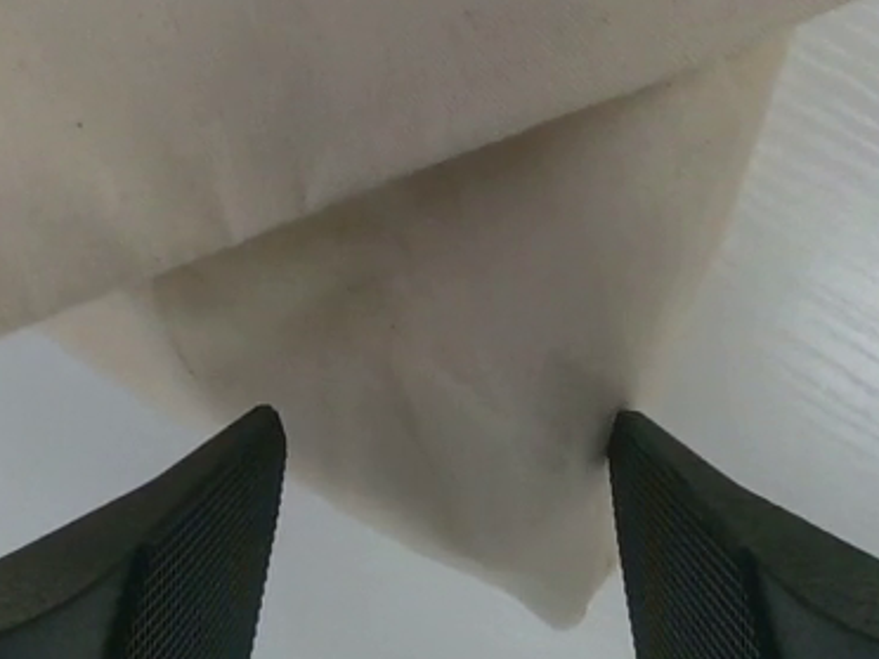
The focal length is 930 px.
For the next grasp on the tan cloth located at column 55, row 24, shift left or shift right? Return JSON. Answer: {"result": "left"}
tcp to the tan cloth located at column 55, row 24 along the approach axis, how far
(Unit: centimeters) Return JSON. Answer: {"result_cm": 3.8}
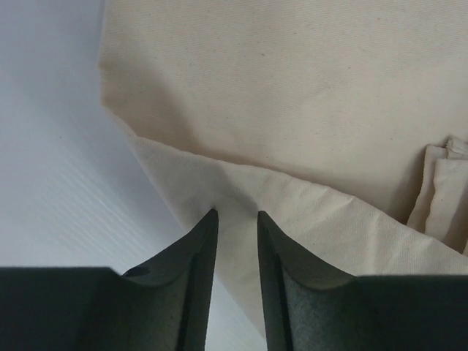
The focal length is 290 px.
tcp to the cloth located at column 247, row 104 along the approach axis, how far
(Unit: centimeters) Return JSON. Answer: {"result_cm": 3.0}
